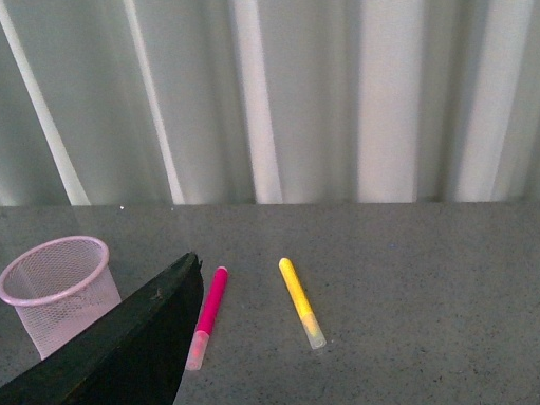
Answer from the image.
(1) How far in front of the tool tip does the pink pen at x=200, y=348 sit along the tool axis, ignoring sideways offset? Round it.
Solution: 20 cm
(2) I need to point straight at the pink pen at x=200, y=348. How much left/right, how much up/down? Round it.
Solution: Left: 14 cm, down: 29 cm
